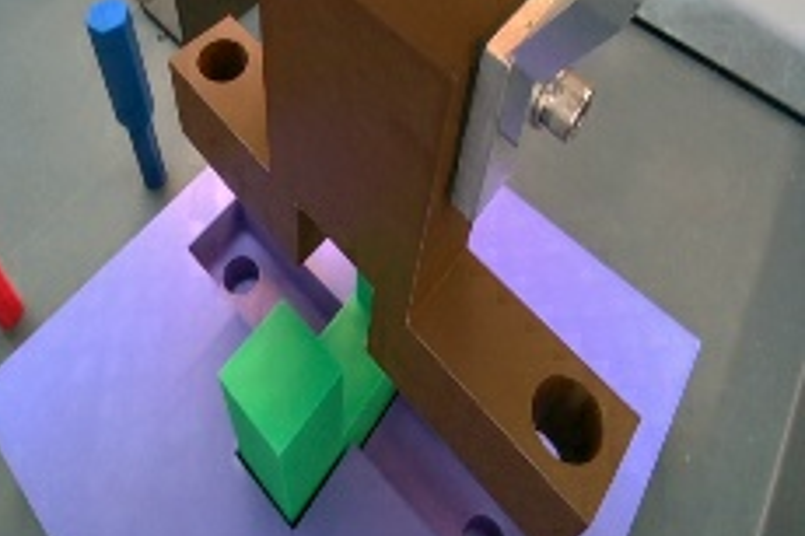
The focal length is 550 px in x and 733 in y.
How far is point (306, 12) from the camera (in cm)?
13.5
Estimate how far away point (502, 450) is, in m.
0.15
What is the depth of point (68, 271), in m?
0.33
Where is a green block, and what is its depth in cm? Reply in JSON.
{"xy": [285, 394], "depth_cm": 17.7}
